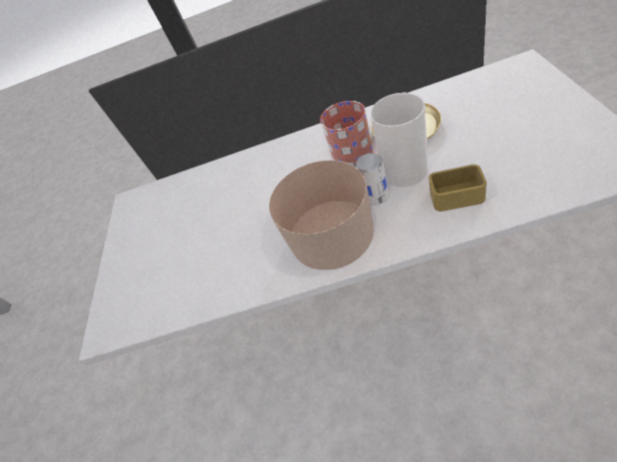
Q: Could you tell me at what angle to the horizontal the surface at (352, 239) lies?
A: 87°
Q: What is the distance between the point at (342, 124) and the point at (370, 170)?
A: 9.1 inches
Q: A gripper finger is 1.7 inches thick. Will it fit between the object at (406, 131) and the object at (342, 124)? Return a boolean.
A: false
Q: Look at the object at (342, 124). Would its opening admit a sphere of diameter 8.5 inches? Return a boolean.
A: false
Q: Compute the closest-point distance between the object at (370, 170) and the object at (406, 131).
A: 0.7 inches
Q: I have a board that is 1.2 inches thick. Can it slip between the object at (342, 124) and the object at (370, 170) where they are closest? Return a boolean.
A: true
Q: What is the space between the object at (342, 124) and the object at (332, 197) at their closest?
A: 3.2 inches
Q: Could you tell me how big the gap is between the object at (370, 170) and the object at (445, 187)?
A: 4.0 inches
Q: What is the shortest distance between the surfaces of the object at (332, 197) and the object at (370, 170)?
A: 0.6 inches
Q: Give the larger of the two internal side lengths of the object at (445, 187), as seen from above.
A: 4.2 inches
